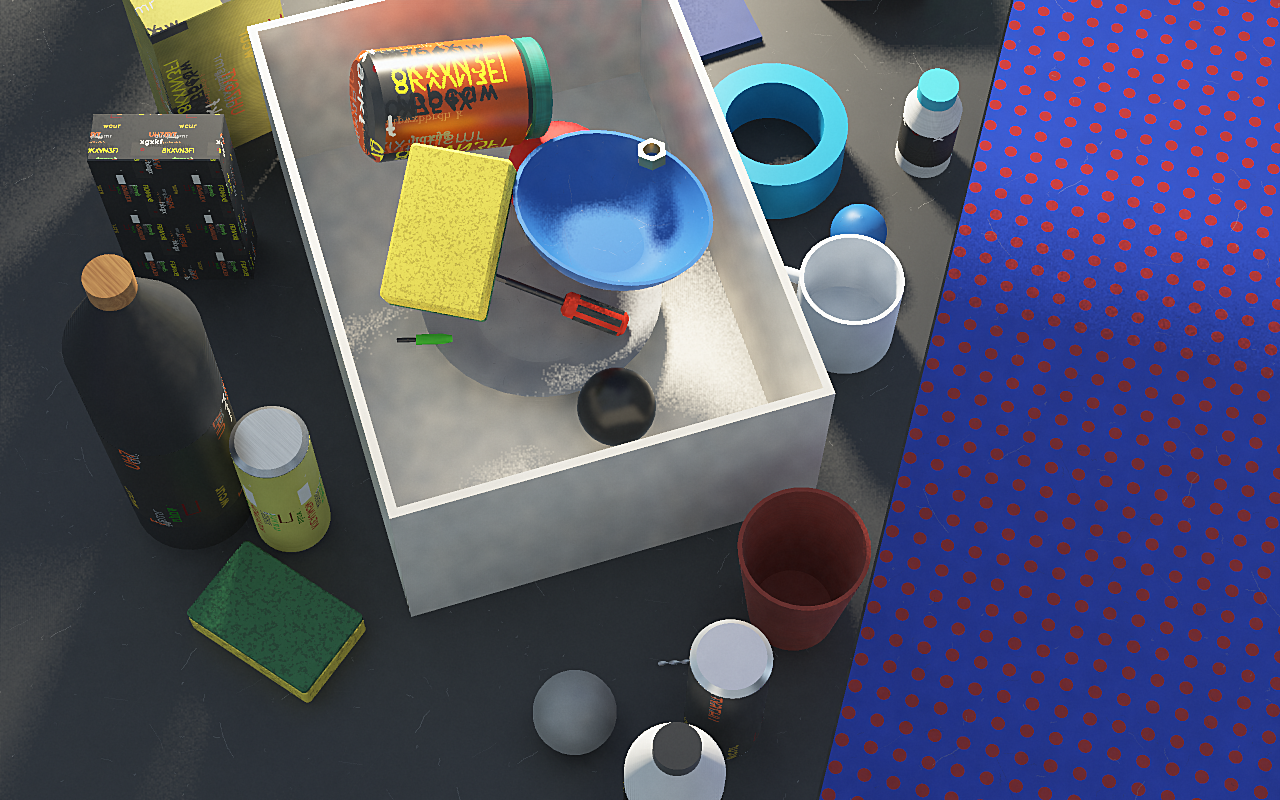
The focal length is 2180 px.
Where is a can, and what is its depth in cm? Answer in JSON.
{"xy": [280, 478], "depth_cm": 143.6}
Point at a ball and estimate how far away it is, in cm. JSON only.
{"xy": [616, 406], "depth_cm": 153.6}
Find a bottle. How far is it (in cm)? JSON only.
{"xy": [156, 404], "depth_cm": 135.2}
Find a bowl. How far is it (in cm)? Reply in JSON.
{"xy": [611, 211], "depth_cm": 157.7}
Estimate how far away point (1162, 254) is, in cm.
262.3
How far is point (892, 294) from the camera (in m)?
1.606
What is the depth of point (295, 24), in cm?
155.2
